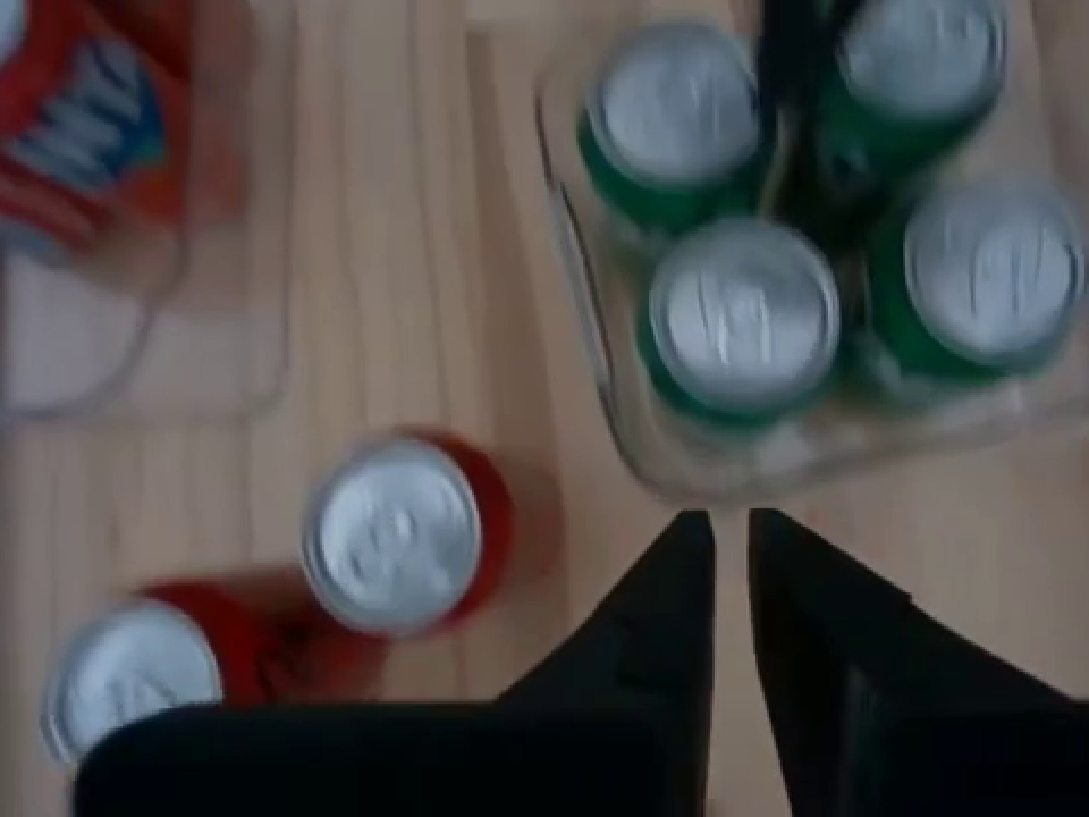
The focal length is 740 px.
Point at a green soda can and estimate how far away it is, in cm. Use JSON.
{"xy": [978, 262], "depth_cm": 20.8}
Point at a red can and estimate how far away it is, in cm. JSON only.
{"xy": [232, 643], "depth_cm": 21.3}
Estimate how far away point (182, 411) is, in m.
0.345
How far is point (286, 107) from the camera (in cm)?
36.3
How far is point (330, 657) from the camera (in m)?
0.263
